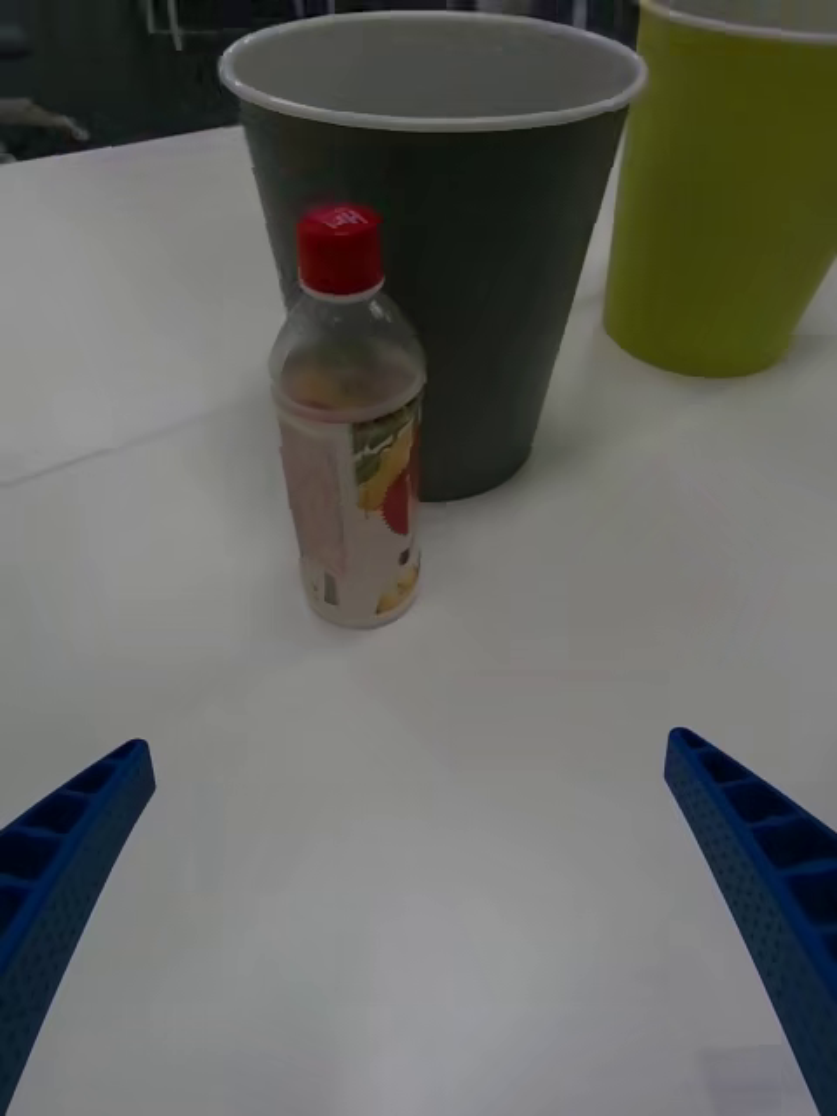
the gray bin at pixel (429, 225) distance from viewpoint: 30.2 cm.
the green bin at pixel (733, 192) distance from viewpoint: 44.4 cm.
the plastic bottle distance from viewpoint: 29.2 cm.
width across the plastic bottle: 6.2 cm.
